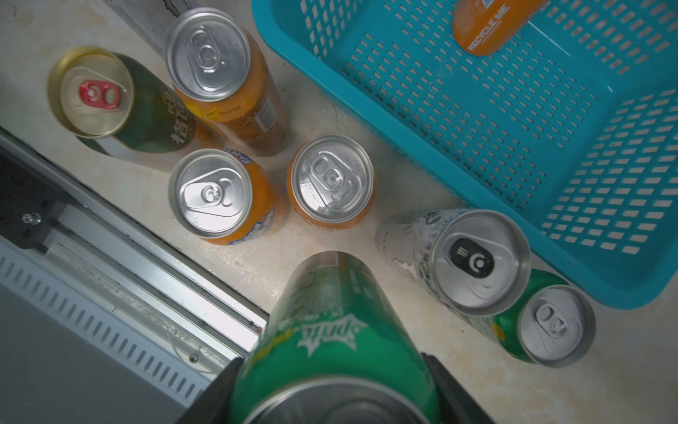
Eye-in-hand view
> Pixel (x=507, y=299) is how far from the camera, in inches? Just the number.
5.1
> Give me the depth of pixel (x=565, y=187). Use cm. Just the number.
25.7
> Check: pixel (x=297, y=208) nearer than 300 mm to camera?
Yes.
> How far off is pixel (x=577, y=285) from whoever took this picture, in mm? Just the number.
169
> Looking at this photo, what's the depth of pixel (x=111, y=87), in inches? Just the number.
5.7
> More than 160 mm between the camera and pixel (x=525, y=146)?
Yes.
